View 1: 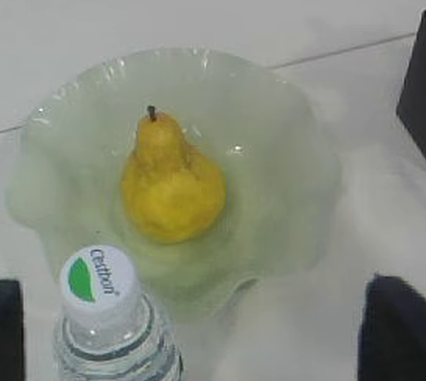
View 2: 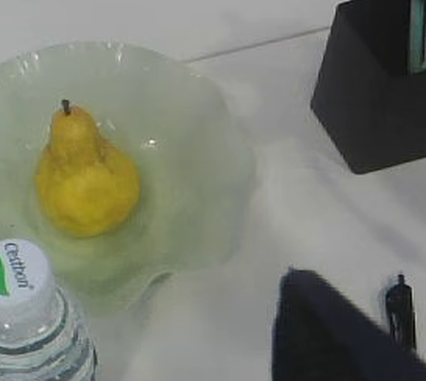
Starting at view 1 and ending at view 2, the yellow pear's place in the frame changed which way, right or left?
left
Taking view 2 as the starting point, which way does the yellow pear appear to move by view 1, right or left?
right
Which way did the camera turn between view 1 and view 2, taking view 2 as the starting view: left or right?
left
